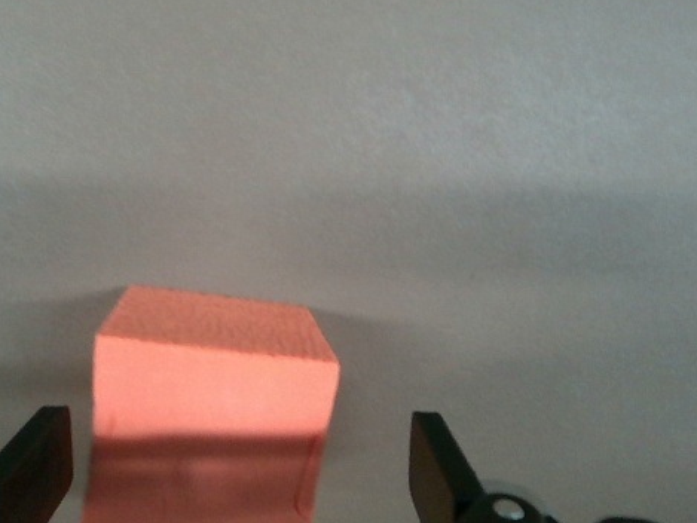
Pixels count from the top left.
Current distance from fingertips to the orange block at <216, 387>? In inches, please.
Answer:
The gap is 1.6 inches.
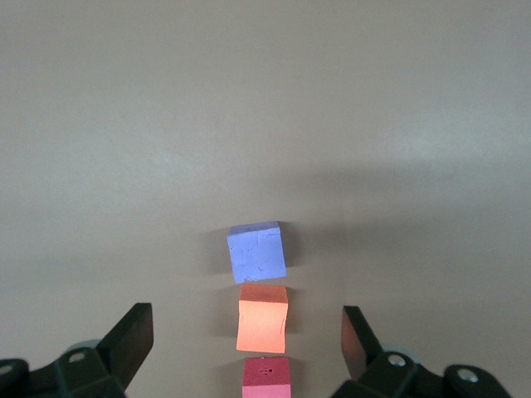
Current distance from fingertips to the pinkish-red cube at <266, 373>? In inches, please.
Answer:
The gap is 11.7 inches.
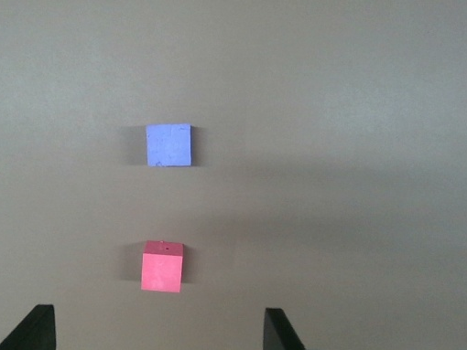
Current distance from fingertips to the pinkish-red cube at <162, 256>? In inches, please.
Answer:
The gap is 14.5 inches.
